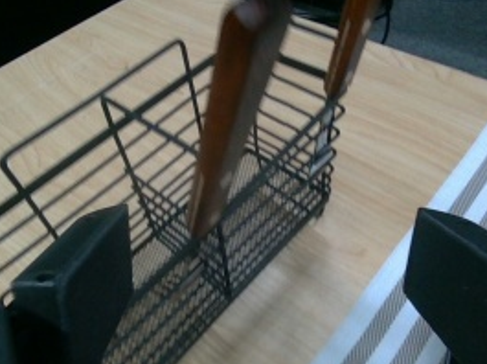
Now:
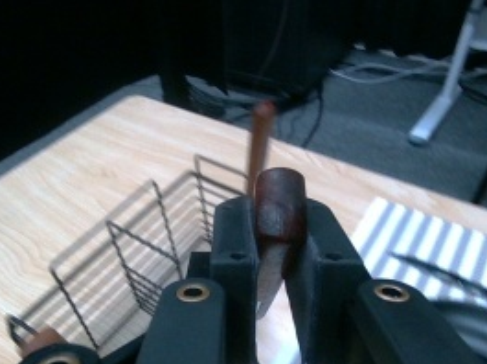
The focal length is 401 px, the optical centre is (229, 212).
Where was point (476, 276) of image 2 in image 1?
out of view
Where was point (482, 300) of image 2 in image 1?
out of view
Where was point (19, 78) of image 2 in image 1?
out of view
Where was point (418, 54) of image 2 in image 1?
out of view
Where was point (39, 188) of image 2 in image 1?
[45, 81]
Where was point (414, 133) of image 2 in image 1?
out of view
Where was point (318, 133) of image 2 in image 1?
hidden
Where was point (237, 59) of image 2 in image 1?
out of view
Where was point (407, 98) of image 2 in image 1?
out of view
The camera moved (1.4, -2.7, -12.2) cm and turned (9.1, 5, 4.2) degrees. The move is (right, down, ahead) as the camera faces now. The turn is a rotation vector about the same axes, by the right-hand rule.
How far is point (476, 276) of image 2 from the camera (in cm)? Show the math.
In image 1: out of view, so can't triangulate
Estimated depth ≈ 42.1 cm
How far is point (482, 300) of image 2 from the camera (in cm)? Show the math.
In image 1: out of view, so can't triangulate
Estimated depth ≈ 39.8 cm
